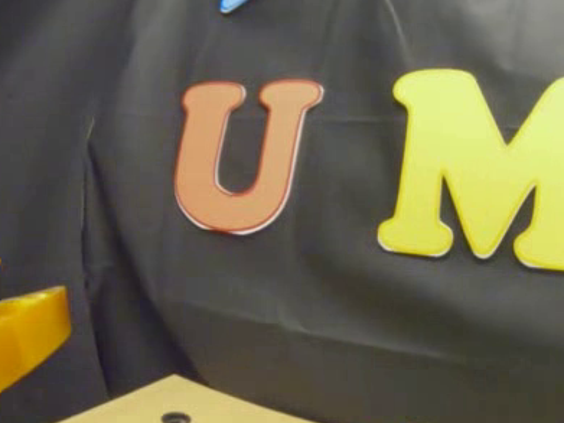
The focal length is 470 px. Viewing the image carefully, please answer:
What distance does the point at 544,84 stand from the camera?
55.0 cm

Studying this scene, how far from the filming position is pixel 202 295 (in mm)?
854

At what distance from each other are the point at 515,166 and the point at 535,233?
0.11 m

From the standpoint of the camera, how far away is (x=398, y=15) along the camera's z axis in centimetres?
69.5

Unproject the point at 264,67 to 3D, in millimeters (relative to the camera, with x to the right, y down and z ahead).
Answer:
(-54, -286, 818)

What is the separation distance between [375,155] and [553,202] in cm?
27.6

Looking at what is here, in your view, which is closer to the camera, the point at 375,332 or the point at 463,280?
the point at 463,280

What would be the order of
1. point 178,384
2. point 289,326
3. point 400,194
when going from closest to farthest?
point 400,194 < point 289,326 < point 178,384

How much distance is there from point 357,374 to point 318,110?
47.6 cm

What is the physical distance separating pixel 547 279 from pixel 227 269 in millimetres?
535

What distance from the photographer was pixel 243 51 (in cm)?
85.2

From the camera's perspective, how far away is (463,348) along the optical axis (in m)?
0.59

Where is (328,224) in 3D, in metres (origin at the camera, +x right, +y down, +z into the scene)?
(0.073, 0.023, 0.719)

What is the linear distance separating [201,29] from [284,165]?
43.6 cm

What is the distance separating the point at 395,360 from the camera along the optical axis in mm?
654

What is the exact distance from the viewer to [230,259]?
0.82m

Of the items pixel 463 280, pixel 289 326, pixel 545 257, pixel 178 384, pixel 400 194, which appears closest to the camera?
pixel 545 257

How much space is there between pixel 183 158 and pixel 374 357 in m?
0.54

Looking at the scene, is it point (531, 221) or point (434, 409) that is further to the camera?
point (434, 409)

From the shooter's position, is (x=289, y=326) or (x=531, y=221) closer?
(x=531, y=221)

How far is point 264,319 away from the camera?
778mm

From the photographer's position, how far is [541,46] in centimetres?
55.8

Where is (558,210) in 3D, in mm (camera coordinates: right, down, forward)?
(358, -4, 525)
